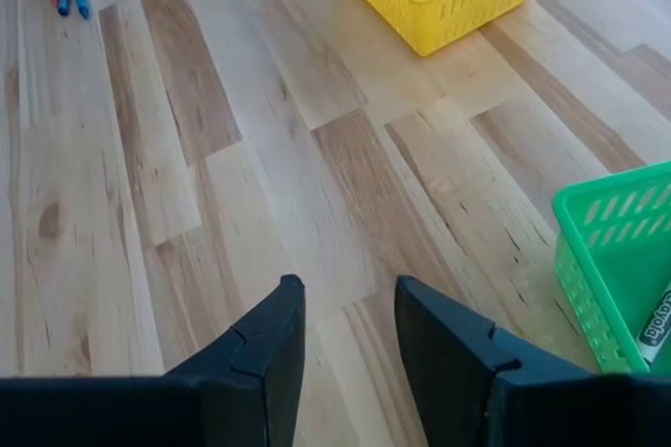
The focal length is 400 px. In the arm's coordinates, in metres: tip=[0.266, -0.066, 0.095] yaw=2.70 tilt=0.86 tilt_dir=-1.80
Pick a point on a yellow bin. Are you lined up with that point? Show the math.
Yellow bin: pixel (431, 22)
Spot straight below the gripper: (389, 355)
Gap right in the picture ~ 0.042 m
Gap up in the picture ~ 0.182 m
Picture right, in the arm's axes = (cos(yaw), sin(yaw)) = (cos(2.70), sin(2.70)) = (-0.904, 0.427)
Picture up, in the arm's axes = (-sin(yaw), cos(yaw)) = (-0.427, -0.904)
Move = gap right * picture right + gap up * picture up = 0.042 * (-0.904, 0.427) + 0.182 * (-0.427, -0.904) = (-0.116, -0.147) m
Goal = tip + move = (0.266, -0.066) + (-0.116, -0.147) = (0.150, -0.213) m
Distance to move = sqrt((-0.116)**2 + (-0.147)**2) = 0.187 m
Lined up (within 0.02 m)? 0.187 >= 0.02, so no
